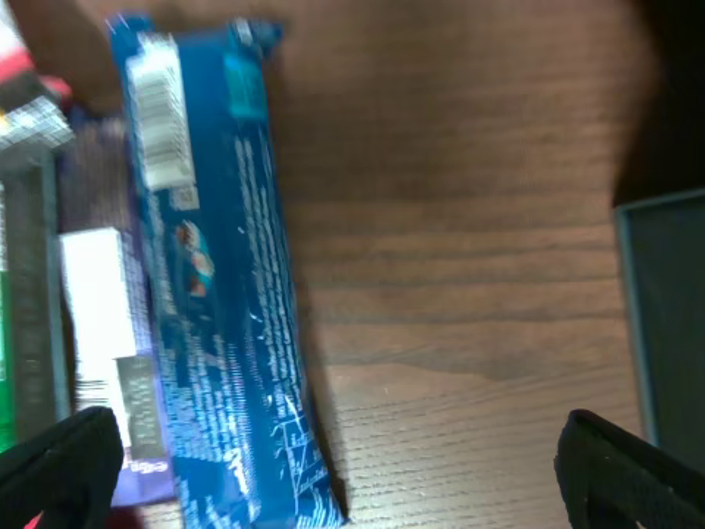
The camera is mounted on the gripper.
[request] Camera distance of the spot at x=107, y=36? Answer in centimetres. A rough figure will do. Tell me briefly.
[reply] Close to 17 centimeters.
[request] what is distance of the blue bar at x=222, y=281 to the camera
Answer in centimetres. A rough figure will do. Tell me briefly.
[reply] Roughly 13 centimeters.
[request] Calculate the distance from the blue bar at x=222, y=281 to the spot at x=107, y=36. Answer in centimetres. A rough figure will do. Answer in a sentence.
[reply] I'd say 11 centimeters.
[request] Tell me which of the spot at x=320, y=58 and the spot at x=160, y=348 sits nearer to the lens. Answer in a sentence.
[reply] I'd say the spot at x=160, y=348.
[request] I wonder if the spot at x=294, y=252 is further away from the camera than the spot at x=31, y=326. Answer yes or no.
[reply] yes
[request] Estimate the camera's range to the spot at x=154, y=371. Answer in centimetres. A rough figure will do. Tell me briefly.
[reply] Close to 15 centimeters.
